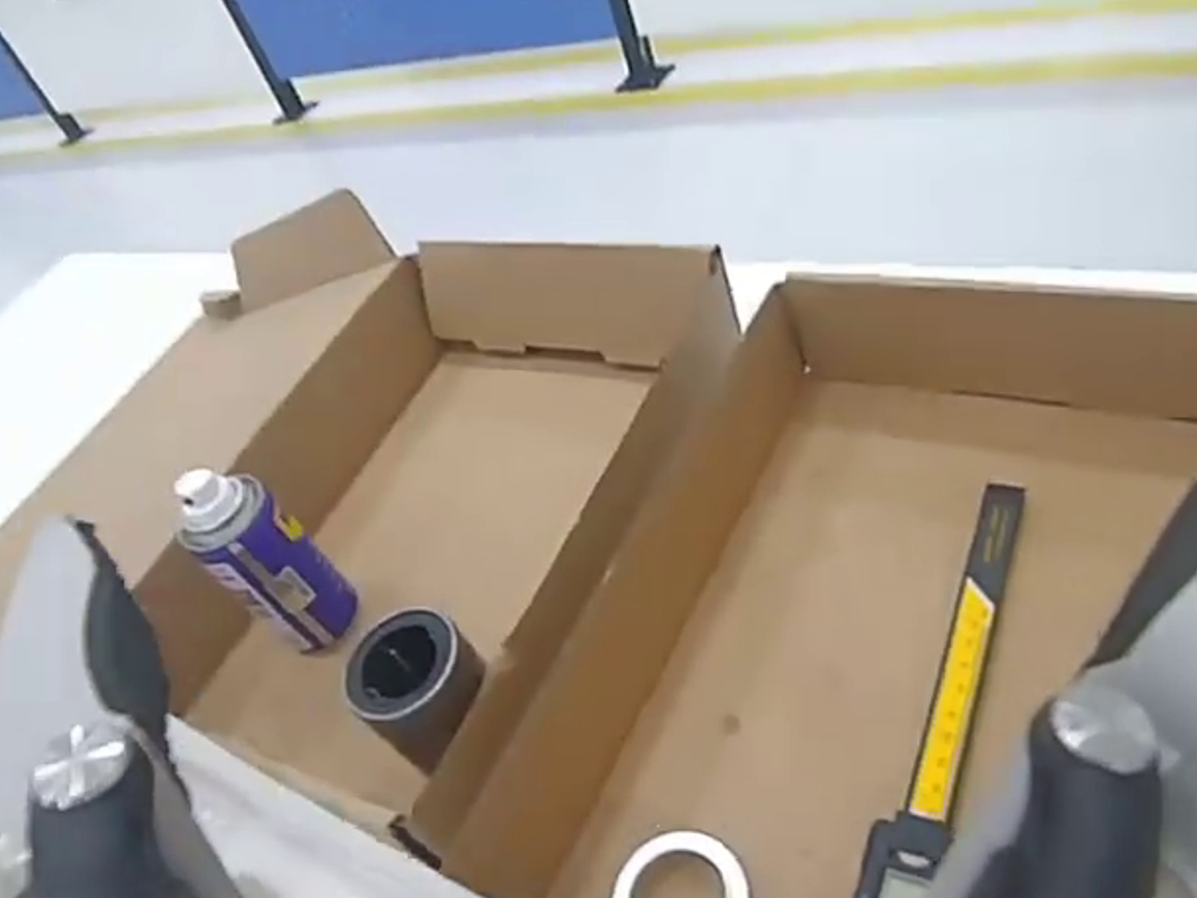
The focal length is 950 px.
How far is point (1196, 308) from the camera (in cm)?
36.4
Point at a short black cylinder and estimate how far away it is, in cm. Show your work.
Location: (416, 674)
Endpoints: (375, 729), (461, 634)
Apparent size = sqrt((461 - 375)^2 + (729 - 634)^2) = 128 px
Physical size: about 4.7 cm
Depth = focal length * physical size / apparent size = 950 * 4.7 / 128 = 34.9 cm
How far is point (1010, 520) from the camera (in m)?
0.395
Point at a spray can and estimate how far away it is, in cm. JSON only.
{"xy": [233, 530], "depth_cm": 41.6}
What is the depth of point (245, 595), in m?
0.437
